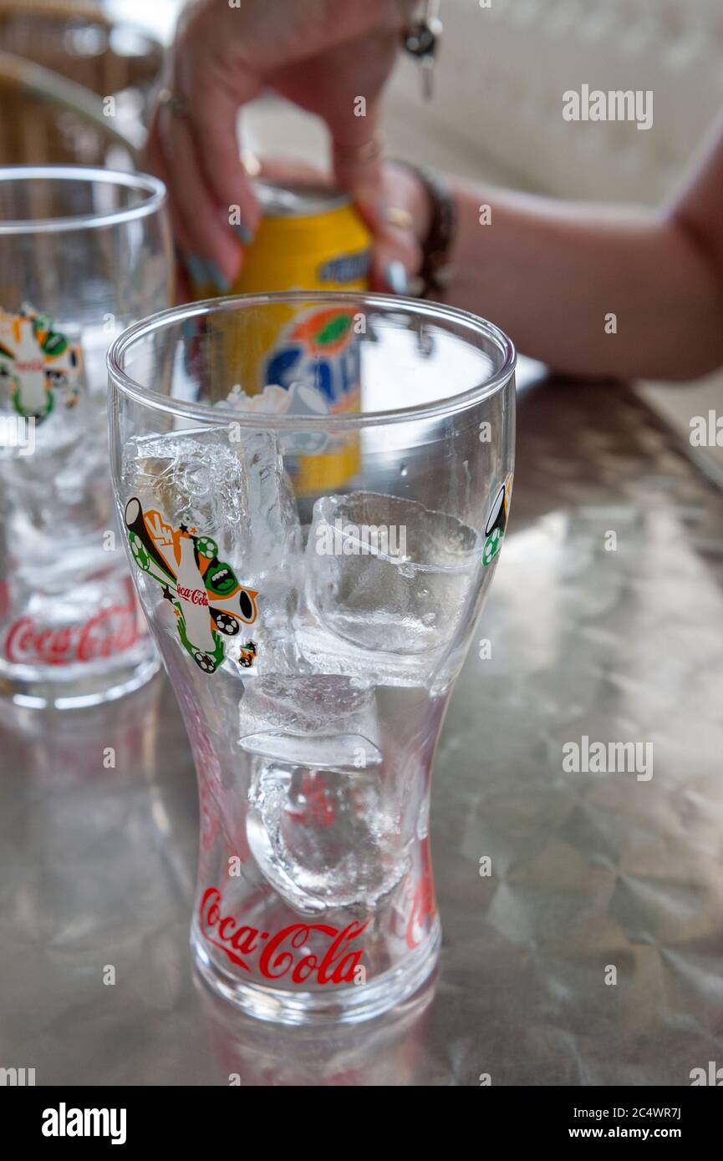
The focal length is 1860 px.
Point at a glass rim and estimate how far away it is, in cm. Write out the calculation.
Position in the image: (326, 419)
Edge pixels: (106, 363), (514, 360)
Apparent span = sqrt((514 - 106)^2 + (363 - 360)^2) = 408 px
Actual span ≈ 10.0 cm
Distance = focal length * actual span / apparent span = 1860 * 10.0 / 408 = 45.6 cm
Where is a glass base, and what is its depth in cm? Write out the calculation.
Position in the image: (321, 1001)
Edge pixels: (214, 991), (428, 978)
Apparent span = sqrt((428 - 214)^2 + (991 - 978)^2) = 214 px
Actual span ≈ 5.8 cm
Distance = focal length * actual span / apparent span = 1860 * 5.8 / 214 = 50.4 cm
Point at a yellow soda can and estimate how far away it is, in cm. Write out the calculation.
Position in the image: (303, 330)
Edge pixels: (301, 184), (308, 494)
Apparent span = sqrt((308 - 301)^2 + (494 - 184)^2) = 310 px
Actual span ≈ 9.0 cm
Distance = focal length * actual span / apparent span = 1860 * 9.0 / 310 = 54.0 cm
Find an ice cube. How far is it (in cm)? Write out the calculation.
Position in the image: (392, 574)
Edge pixels: (311, 536), (470, 609)
Apparent span = sqrt((470 - 311)^2 + (609 - 536)^2) = 175 px
Actual span ≈ 4.4 cm
Distance = focal length * actual span / apparent span = 1860 * 4.4 / 175 = 46.8 cm
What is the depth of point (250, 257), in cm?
67.6
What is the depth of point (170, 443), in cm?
45.5
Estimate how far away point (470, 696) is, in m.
0.639
